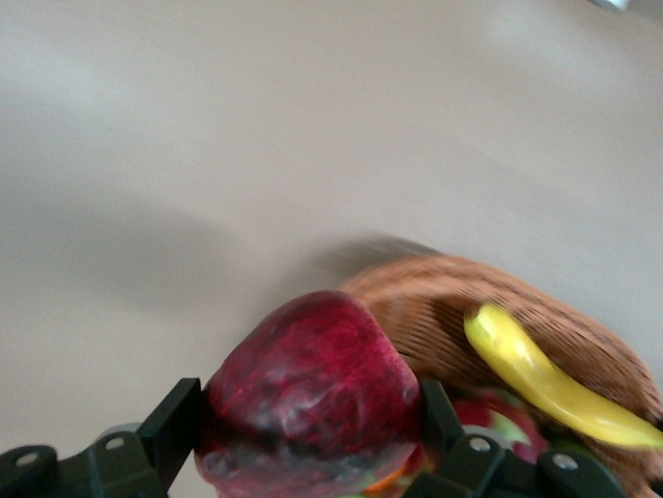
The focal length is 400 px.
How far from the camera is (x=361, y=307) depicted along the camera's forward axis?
15.1 cm

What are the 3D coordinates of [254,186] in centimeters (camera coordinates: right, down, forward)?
(-6.3, -5.3, 31.5)

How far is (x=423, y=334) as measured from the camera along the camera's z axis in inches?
13.17

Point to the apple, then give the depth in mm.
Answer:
(311,389), 123 mm

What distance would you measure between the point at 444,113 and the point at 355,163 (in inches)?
3.29

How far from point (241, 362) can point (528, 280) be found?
299 mm

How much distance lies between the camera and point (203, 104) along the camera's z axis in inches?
11.82

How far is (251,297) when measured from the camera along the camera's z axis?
32.8 cm

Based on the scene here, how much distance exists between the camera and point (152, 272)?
315 millimetres

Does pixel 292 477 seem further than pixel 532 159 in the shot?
No

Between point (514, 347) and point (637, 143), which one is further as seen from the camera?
point (637, 143)

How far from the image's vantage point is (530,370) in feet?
0.98

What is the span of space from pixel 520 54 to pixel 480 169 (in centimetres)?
9.8

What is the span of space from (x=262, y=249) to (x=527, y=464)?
0.819 feet

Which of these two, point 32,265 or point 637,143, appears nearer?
point 32,265

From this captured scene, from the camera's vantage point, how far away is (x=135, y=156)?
30.0 cm

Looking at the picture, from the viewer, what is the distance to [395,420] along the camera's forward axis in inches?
5.12

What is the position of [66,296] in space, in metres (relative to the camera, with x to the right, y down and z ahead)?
(-0.208, 0.033, 0.309)
